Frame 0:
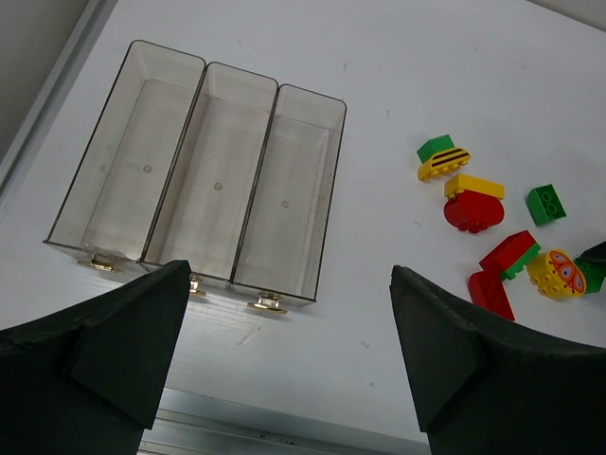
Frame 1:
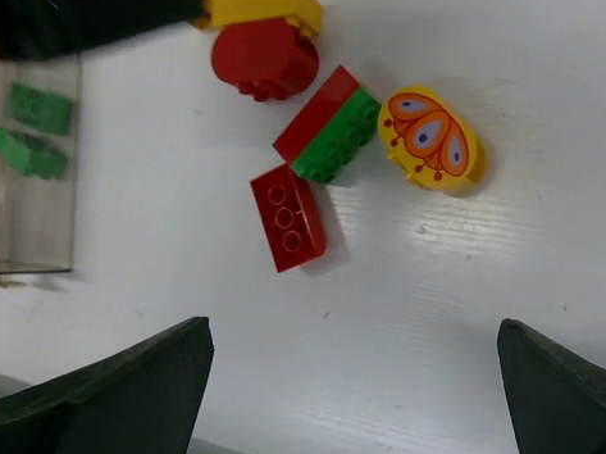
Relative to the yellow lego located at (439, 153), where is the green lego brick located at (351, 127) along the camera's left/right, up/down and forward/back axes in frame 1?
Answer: Left 48 mm, then up 21 mm, then forward 25 mm.
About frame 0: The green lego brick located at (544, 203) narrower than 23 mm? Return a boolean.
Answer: False
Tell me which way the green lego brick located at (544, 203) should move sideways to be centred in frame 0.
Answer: Left.
